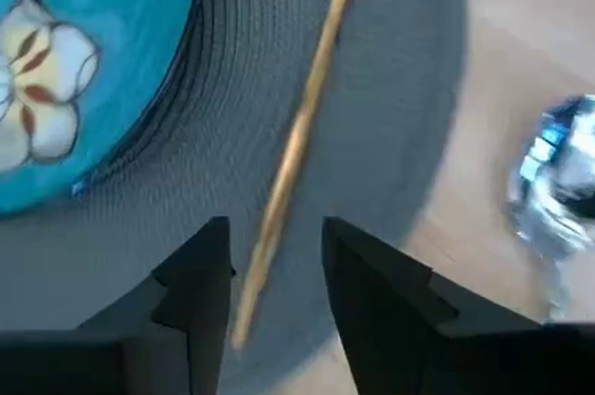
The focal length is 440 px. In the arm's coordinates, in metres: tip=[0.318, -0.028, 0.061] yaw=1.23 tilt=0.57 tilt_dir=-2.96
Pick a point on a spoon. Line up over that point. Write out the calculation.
Spoon: at (568, 180)
Going straight down, the gripper lands at: (315, 230)
Gap right in the image ~ 0.084 m
Gap up in the image ~ 0.016 m
Image right, in the arm's axes = (cos(yaw), sin(yaw)) = (cos(1.23), sin(1.23)) = (0.334, 0.942)
Image up, in the arm's axes = (-sin(yaw), cos(yaw)) = (-0.942, 0.334)
Move = gap right * image right + gap up * image up = 0.084 * (0.334, 0.942) + 0.016 * (-0.942, 0.334) = (0.013, 0.084) m
Goal = tip + move = (0.318, -0.028) + (0.013, 0.084) = (0.331, 0.056) m
Length of the move = sqrt(0.013**2 + 0.084**2) = 0.085 m
Lined up already (within 0.02 m)? 0.085 >= 0.02, so no
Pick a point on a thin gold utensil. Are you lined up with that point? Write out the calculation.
Thin gold utensil: at (287, 176)
Going straight down, the gripper lands at: (315, 230)
Gap right in the image ~ -0.011 m
Gap up in the image ~ 0.021 m
Image right, in the arm's axes = (cos(yaw), sin(yaw)) = (cos(1.23), sin(1.23)) = (0.334, 0.942)
Image up, in the arm's axes = (-sin(yaw), cos(yaw)) = (-0.942, 0.334)
Move = gap right * image right + gap up * image up = -0.011 * (0.334, 0.942) + 0.021 * (-0.942, 0.334) = (-0.023, -0.003) m
Goal = tip + move = (0.318, -0.028) + (-0.023, -0.003) = (0.295, -0.031) m
Length of the move = sqrt((-0.023)**2 + (-0.003)**2) = 0.023 m
Lined up (within 0.02 m)? 0.023 >= 0.02, so no
